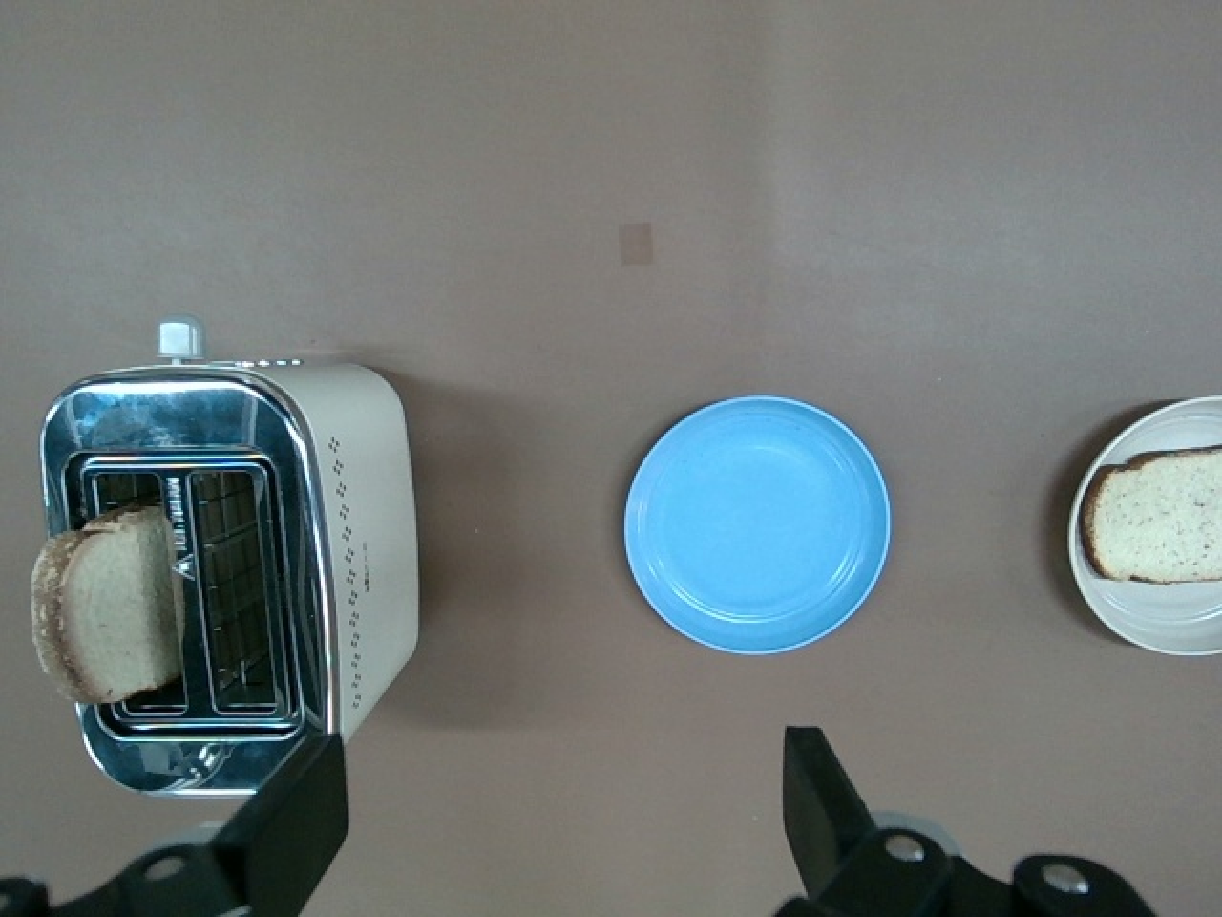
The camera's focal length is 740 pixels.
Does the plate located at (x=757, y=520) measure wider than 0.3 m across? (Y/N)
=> N
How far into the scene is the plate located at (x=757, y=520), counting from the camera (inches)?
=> I'd say 22.4 in.
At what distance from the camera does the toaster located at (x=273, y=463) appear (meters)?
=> Around 0.392 m.
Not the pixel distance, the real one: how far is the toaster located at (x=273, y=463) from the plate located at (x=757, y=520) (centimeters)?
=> 34.2 cm or so.
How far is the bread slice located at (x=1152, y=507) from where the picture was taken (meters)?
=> Estimated at 0.546 m.
